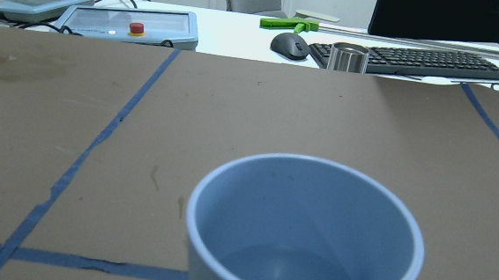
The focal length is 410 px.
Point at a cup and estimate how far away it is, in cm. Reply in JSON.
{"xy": [308, 253], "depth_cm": 18.6}
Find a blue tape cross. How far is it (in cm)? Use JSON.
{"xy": [3, 253], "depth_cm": 24.7}
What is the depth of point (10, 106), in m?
0.398
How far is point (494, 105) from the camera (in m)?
0.532
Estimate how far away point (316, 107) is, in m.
0.469
